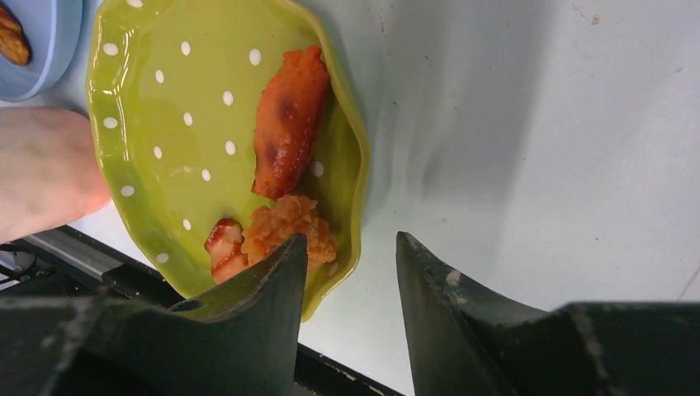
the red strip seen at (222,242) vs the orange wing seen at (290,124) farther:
red strip
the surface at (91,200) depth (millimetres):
259
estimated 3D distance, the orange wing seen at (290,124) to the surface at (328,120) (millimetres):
17
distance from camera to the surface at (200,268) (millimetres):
233
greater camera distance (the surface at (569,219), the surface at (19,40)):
surface at (19,40)
